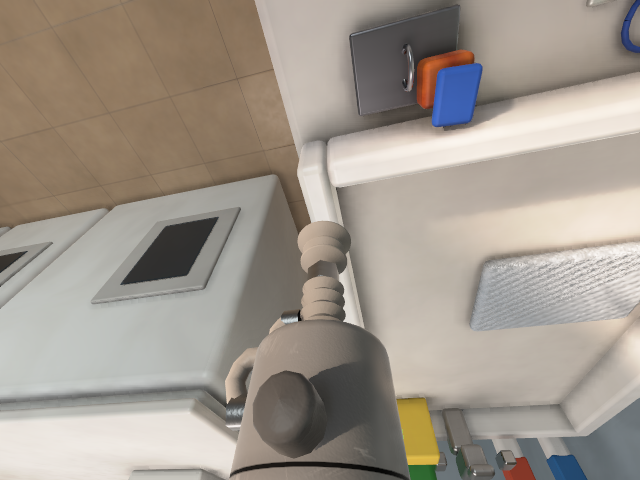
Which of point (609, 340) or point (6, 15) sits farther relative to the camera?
point (6, 15)

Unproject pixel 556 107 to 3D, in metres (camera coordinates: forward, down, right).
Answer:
(0.305, -0.151, 0.270)

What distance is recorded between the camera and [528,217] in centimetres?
47.5

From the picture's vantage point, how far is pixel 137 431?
0.610 m

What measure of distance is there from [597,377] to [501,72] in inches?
39.05

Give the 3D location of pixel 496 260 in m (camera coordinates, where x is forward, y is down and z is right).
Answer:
(0.529, 0.041, 0.350)

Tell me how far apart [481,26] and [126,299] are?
42.70 inches

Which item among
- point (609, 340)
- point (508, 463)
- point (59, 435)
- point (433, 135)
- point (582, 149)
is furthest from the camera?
point (508, 463)

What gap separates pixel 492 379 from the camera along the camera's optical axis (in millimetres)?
888

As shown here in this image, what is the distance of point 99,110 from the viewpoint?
123.7 centimetres

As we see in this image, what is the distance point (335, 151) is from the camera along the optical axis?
34.9 cm

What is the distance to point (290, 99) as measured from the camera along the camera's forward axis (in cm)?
36.3

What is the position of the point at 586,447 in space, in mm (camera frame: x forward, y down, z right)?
(1141, 886, 1138)

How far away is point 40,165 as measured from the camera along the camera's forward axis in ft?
4.659

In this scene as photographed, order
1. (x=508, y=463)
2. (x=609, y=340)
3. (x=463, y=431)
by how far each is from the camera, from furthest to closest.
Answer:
1. (x=463, y=431)
2. (x=508, y=463)
3. (x=609, y=340)

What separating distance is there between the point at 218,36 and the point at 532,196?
1209 millimetres

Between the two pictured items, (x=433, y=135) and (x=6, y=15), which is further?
(x=6, y=15)

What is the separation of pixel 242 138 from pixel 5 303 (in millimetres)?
1178

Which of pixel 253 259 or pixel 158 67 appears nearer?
pixel 253 259

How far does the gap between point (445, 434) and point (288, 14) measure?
1.322 meters

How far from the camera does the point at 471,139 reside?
30.4 cm

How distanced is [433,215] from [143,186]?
1.577 m

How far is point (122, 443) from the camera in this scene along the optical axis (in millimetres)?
680
